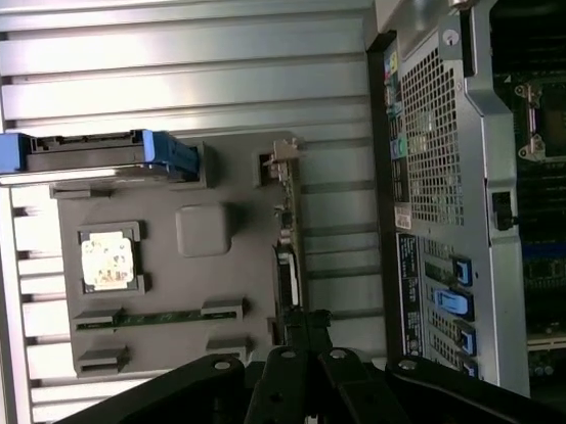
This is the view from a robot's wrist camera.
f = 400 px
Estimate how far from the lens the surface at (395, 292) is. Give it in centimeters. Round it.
That's 36 cm.
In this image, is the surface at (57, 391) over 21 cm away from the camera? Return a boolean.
true
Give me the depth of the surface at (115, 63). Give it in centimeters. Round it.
The surface at (115, 63) sits about 36 cm away.
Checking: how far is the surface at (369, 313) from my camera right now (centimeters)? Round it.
It's roughly 37 cm from the lens.
